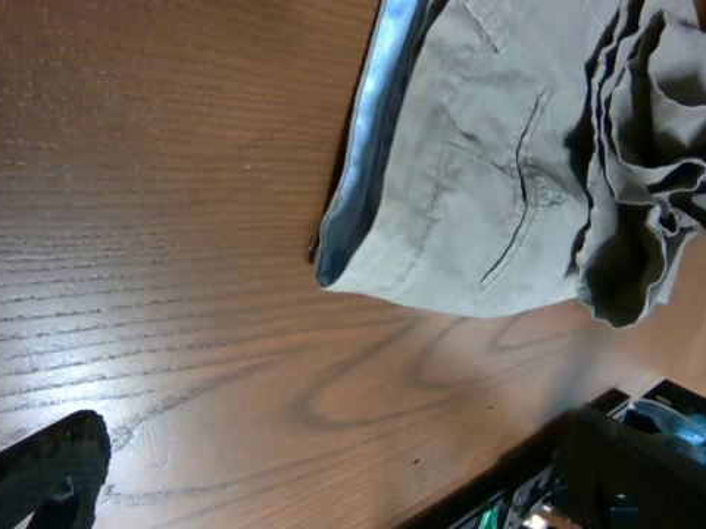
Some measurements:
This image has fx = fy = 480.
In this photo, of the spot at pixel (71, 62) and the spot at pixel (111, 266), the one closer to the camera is the spot at pixel (71, 62).
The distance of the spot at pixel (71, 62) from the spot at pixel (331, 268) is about 0.140 m.
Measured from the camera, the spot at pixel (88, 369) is 0.186 m away.
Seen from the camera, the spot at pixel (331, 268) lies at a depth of 0.243 m.
